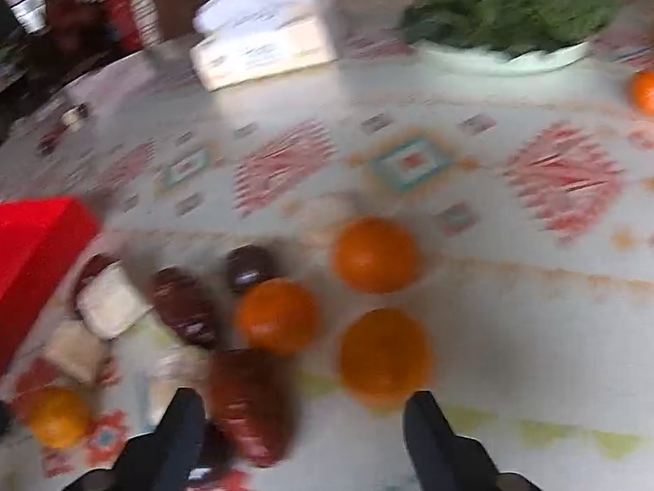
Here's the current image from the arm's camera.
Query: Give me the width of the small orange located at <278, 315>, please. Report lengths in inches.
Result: 1.4 in.
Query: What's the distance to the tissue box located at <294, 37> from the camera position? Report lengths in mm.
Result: 358 mm.
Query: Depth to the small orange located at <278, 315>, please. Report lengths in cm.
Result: 17.3 cm.
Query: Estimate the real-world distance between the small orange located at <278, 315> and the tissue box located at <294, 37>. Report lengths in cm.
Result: 30.7 cm.
